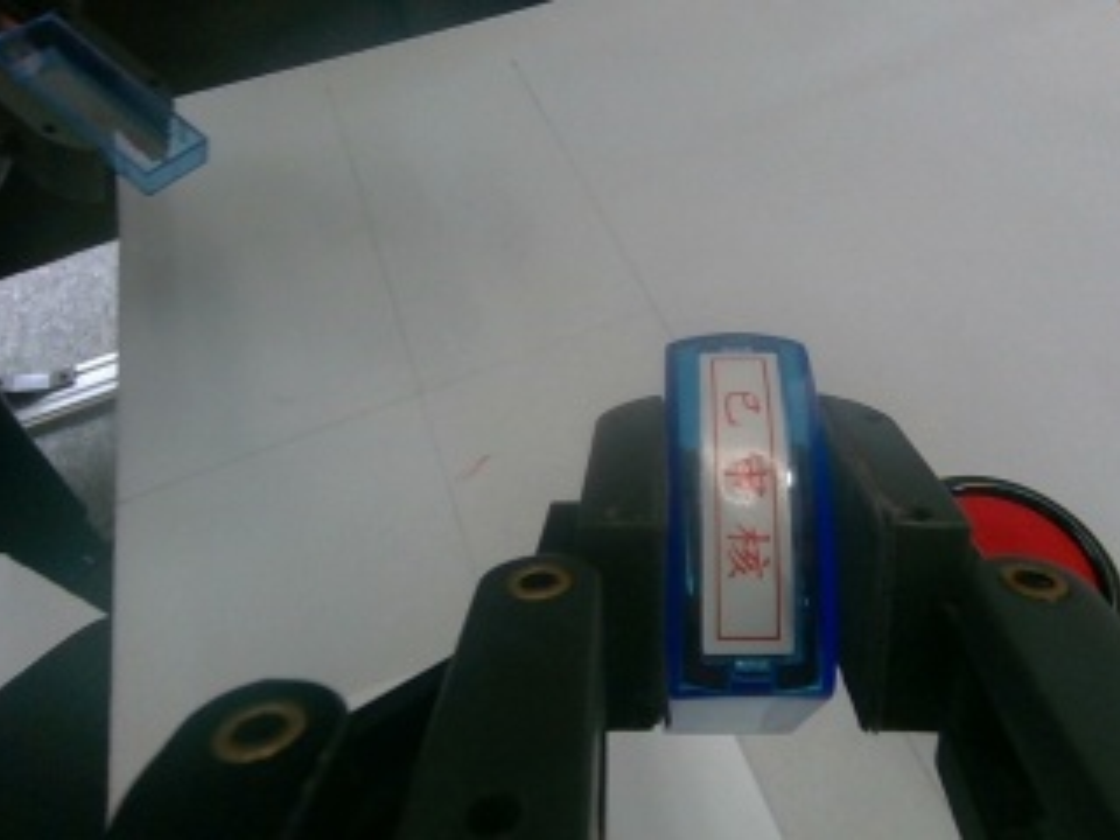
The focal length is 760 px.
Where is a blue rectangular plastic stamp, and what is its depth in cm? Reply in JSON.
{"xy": [750, 621], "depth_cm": 8.7}
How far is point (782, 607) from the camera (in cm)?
8.8
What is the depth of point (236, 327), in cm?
30.0
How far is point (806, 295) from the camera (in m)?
0.288
